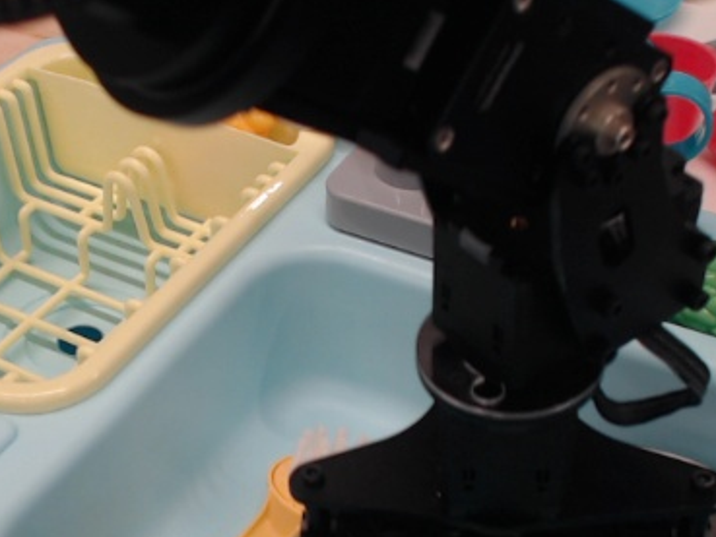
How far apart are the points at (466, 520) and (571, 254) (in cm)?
8.9
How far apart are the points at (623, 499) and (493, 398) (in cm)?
5.6
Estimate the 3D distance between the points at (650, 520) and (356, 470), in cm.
7.1
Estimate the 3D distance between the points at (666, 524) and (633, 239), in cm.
9.3
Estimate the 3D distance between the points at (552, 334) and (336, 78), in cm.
8.6
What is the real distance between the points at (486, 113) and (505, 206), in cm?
5.3
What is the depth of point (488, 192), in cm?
18.8
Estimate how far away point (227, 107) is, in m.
0.146
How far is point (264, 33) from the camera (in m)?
0.137
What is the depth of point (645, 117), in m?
0.192
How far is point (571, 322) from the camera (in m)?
0.220
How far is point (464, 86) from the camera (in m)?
0.170
